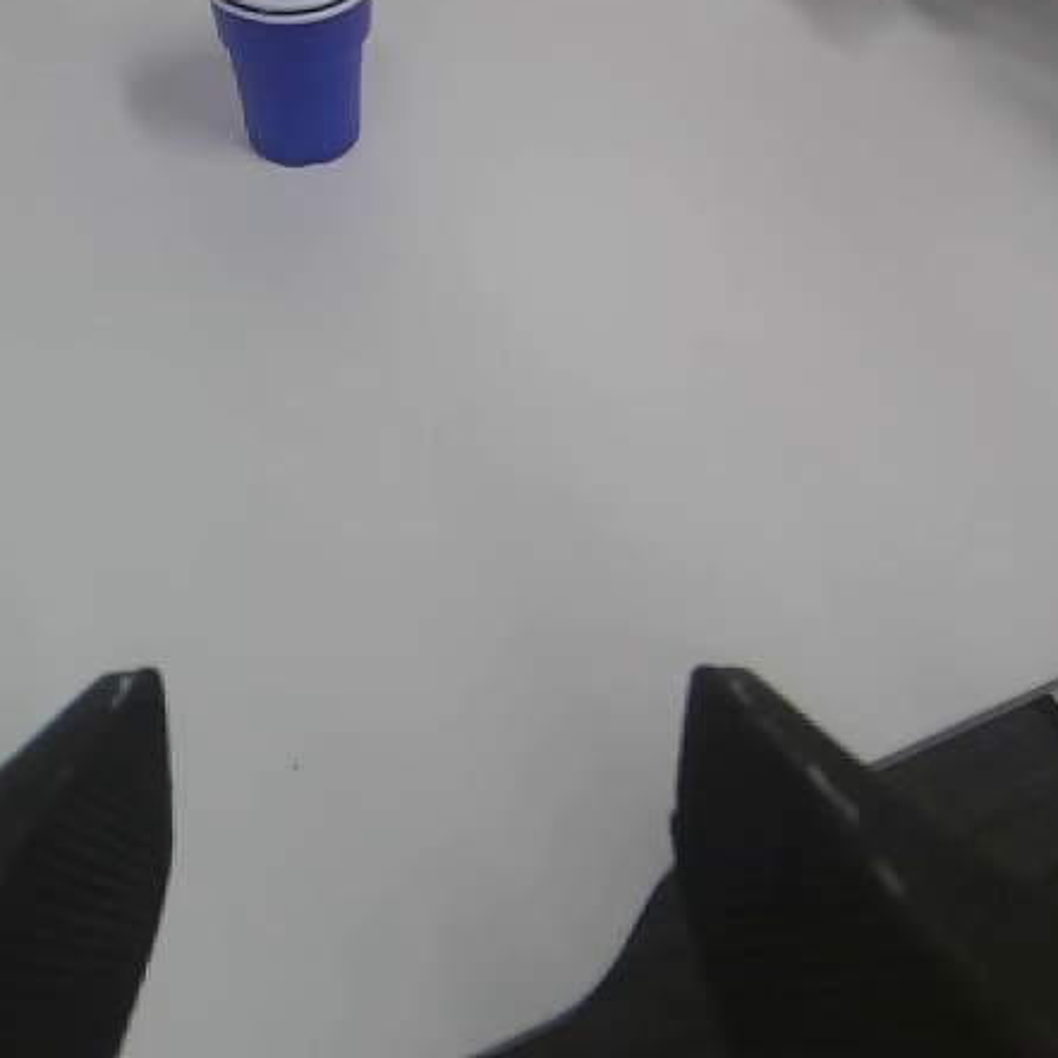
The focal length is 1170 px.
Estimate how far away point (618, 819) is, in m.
0.350
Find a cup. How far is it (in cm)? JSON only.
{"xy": [293, 53], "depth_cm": 45.2}
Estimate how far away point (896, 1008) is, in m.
0.071
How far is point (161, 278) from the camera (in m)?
0.473
